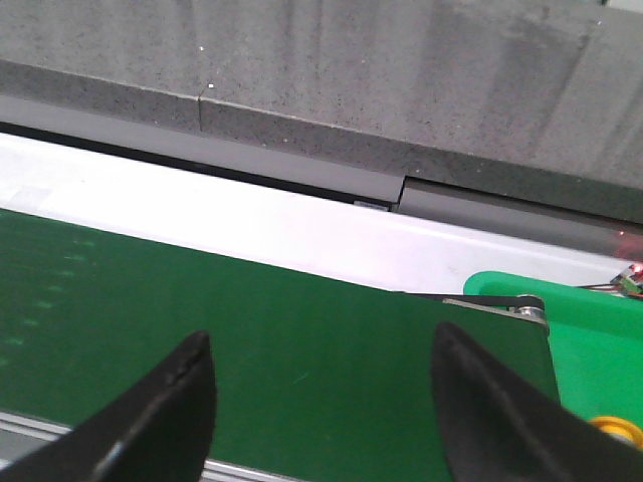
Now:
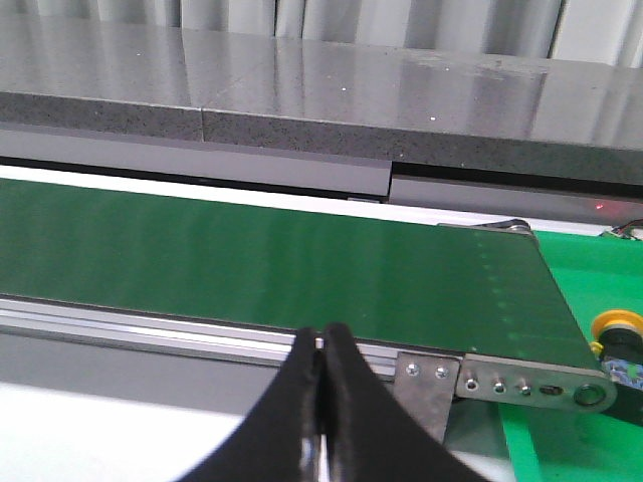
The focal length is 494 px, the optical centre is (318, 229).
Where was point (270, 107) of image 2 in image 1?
[277, 98]
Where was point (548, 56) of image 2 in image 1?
[602, 3]
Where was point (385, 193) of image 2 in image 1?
[395, 200]
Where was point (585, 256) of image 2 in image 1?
[595, 316]
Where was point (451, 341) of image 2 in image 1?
out of view
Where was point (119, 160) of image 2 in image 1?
[106, 136]
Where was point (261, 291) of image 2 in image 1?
[245, 410]
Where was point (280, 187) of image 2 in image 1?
[283, 182]
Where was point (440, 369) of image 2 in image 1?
out of view
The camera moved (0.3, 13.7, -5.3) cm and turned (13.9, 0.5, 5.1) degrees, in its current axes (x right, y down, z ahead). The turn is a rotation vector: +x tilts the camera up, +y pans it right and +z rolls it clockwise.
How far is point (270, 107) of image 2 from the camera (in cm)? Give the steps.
In image 1: (277, 98)
Lens distortion: small
Without the rotation = (277, 98) rotated by (-13.9, -0.5, -5.1) degrees = (268, 225)
Shift in y = 225 - 107 = 118 px
Pixels from centre = 225 - 229 = -4 px
Depth = (focal length * move down - pixels from centre * move ahead) / shift = (494 * 13.7 - (-4) * (-5.3)) / 118 = (6767.8 - 21.2) / 118 = 6746.6 / 118 = 57.2 cm
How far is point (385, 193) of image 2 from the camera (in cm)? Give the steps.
In image 1: (395, 200)
Lens distortion: small
Without the rotation = (395, 200) rotated by (-13.9, -0.5, -5.1) degrees = (394, 314)
Shift in y = 314 - 193 = 121 px
Pixels from centre = 314 - 229 = 85 px
Depth = (focal length * move down - pixels from centre * move ahead) / shift = (494 * 13.7 - 85 * (-5.3)) / 121 = (6767.8 - (-450.5)) / 121 = 7218.3 / 121 = 59.7 cm
